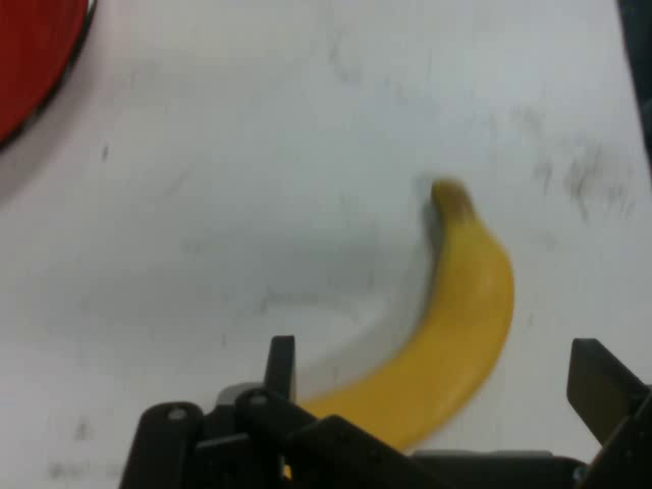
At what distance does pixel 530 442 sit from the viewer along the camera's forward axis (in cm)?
30.6

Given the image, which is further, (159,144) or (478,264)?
(159,144)

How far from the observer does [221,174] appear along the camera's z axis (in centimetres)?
33.2

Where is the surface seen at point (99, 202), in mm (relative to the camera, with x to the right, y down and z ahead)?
(-121, -22, 330)

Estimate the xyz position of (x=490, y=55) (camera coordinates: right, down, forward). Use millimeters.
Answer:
(90, -103, 340)

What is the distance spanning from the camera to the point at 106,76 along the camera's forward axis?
343 millimetres

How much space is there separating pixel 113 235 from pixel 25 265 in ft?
0.155

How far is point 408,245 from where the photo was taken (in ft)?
1.061

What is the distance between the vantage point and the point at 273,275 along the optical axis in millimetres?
322

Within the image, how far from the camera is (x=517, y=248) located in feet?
1.057

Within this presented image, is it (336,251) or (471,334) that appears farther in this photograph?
(336,251)

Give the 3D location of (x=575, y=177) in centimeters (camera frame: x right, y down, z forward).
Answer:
(13.1, -3.5, 32.7)

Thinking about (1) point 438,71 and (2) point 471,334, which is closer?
(2) point 471,334

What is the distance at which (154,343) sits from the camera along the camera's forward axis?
1.034ft

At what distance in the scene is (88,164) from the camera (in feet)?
1.098

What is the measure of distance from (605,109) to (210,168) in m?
0.214

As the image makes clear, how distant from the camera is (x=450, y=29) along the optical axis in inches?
13.52

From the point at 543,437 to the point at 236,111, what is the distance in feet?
0.761

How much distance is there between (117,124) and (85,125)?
0.058 ft

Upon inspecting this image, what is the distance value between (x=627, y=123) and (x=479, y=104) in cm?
7.9

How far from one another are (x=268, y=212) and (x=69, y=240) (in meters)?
0.105
